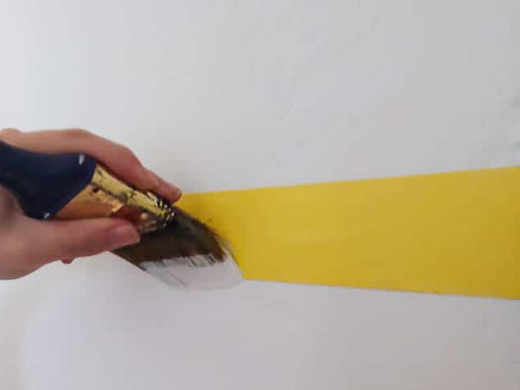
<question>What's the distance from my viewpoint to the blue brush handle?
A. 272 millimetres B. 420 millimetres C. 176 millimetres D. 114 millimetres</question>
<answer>A. 272 millimetres</answer>
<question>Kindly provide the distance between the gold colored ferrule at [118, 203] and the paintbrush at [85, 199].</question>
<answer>25 millimetres.</answer>
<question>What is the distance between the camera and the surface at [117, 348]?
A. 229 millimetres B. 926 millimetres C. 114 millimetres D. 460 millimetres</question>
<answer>D. 460 millimetres</answer>
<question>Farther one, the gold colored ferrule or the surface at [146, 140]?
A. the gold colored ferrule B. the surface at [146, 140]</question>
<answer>B. the surface at [146, 140]</answer>
